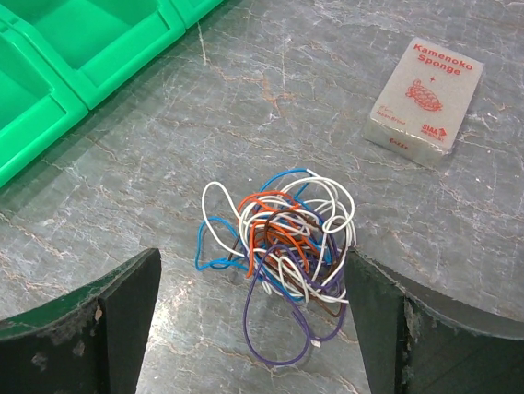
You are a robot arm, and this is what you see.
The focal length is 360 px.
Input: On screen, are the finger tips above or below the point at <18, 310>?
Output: above
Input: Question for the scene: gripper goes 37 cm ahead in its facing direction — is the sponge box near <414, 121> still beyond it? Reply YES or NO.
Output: NO
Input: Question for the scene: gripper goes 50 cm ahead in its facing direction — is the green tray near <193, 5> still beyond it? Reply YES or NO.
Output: NO
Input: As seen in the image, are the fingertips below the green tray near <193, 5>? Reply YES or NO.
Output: YES
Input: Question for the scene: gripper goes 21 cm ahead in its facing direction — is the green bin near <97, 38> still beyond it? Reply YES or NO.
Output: YES
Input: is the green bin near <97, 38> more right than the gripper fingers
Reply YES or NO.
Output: NO
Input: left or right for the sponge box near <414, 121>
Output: right
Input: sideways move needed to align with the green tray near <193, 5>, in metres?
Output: left 0.052
